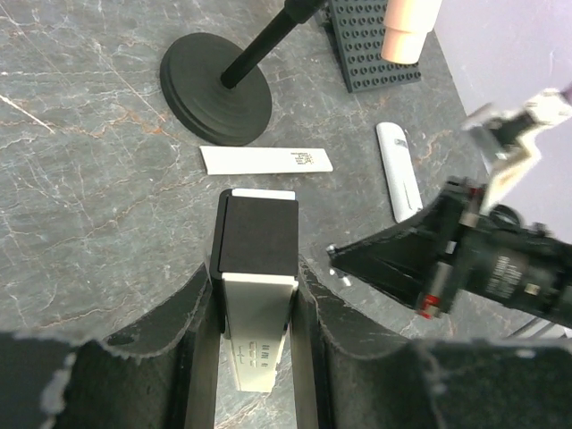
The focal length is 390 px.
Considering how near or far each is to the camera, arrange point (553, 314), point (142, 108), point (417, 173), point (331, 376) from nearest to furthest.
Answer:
point (331, 376) < point (553, 314) < point (142, 108) < point (417, 173)

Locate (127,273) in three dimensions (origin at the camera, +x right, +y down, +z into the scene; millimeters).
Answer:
(-113, 42, 266)

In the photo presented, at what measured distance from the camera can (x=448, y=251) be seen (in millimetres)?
291

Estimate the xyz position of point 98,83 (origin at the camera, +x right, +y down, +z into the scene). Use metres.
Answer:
(-0.148, -0.104, 0.294)

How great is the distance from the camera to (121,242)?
0.883 ft

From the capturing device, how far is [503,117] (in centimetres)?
25.2

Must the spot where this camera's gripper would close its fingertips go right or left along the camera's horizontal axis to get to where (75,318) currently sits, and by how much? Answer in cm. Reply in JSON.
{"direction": "left", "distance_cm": 12.3}

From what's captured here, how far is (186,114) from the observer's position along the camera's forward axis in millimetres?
325

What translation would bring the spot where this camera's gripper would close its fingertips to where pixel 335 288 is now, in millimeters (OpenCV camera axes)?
(61, 54, 242)

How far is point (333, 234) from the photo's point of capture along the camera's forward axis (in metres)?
0.412

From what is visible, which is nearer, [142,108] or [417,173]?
[142,108]

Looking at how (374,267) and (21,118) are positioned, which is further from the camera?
(374,267)

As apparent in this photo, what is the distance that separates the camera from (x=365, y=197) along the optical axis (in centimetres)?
46.6

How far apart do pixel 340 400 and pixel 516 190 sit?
0.805m

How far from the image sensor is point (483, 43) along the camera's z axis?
30.39 inches

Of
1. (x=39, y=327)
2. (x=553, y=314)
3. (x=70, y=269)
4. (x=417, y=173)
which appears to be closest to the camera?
(x=39, y=327)

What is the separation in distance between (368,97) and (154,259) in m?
0.388

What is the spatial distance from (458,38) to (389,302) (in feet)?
2.084

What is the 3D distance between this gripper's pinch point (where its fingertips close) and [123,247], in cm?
16.0

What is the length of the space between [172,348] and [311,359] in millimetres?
27

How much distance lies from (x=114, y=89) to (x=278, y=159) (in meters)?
0.160

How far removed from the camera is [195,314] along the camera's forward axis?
0.088m

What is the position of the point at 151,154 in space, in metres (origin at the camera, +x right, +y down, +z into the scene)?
(-0.109, -0.049, 0.305)

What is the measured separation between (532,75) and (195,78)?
2.163 feet

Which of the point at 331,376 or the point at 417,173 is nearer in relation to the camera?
the point at 331,376

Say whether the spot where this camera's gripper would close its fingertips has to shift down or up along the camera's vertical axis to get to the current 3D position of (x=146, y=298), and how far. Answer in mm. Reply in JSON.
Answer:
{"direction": "down", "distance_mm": 41}

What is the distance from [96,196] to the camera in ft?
0.879
